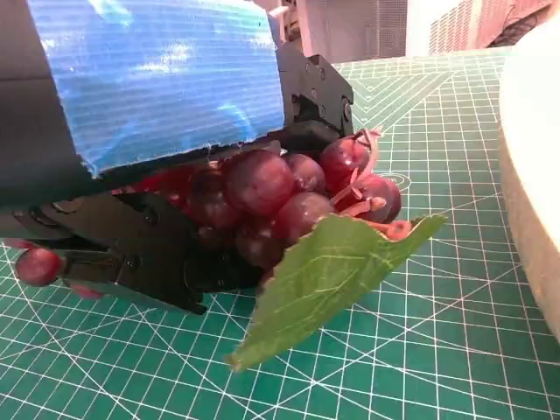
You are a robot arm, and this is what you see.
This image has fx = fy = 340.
Query: Tell me how far it is between the spot at pixel (x=107, y=316) and the spot at pixel (x=506, y=272). [m] No need to be exact. Use a full sentence.
Result: Measured point to point, the spot at pixel (x=107, y=316) and the spot at pixel (x=506, y=272) are 0.17 meters apart.
Query: So how far is the spot at pixel (x=378, y=172) from the spot at pixel (x=90, y=321) in m? No need to be exact. Use a full sentence.
Result: The spot at pixel (x=90, y=321) lies at a distance from the spot at pixel (x=378, y=172) of about 0.16 meters.
Query: I'm checking: the spot at pixel (x=107, y=316) further than 0.1 meters from the camera? Reply YES or NO.
Result: YES.
Query: Of the spot at pixel (x=506, y=272) and the spot at pixel (x=109, y=103), which sits deeper in the scene? Use a full sentence.
Result: Between the spot at pixel (x=506, y=272) and the spot at pixel (x=109, y=103), the more distant from the lens is the spot at pixel (x=506, y=272).
Query: Out of the spot at pixel (x=444, y=311) and the spot at pixel (x=90, y=321), which one is the farther away? Use a full sentence.
Result: Out of the spot at pixel (x=444, y=311) and the spot at pixel (x=90, y=321), the one further from the camera is the spot at pixel (x=90, y=321).
